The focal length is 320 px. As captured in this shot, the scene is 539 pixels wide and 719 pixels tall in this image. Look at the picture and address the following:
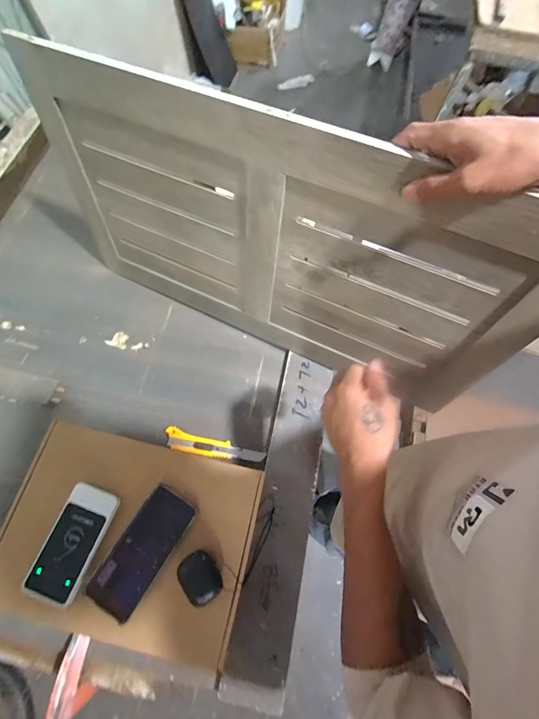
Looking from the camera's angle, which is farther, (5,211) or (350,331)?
(5,211)

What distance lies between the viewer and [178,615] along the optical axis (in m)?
0.415

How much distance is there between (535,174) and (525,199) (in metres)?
0.039

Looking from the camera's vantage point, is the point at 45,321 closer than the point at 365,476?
No

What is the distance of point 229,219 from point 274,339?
0.254 m

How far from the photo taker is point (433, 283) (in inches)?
15.91

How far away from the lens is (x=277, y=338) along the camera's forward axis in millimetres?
644

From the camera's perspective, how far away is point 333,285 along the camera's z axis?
18.74 inches

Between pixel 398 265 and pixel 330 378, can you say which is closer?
pixel 398 265

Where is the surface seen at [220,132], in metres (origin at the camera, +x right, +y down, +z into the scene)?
(-0.057, -0.264, 0.370)

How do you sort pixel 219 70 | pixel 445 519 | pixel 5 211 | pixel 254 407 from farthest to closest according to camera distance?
1. pixel 219 70
2. pixel 5 211
3. pixel 254 407
4. pixel 445 519

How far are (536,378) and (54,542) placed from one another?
205.3 cm

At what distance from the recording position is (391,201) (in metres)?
0.343

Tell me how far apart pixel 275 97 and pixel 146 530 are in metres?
2.816

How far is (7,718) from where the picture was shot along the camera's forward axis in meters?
0.947

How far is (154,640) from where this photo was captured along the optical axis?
41.3cm

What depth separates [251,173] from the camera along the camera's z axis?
39.5 cm

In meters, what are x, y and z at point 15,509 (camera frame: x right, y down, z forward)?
(-0.375, 0.222, 0.469)

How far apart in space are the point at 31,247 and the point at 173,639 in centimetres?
83.7

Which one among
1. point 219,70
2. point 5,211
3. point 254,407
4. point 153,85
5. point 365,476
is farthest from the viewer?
point 219,70

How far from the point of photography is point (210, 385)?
637 mm

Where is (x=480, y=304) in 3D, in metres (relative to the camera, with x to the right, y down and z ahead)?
(0.265, -0.069, 0.400)

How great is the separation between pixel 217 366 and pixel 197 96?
0.429 metres
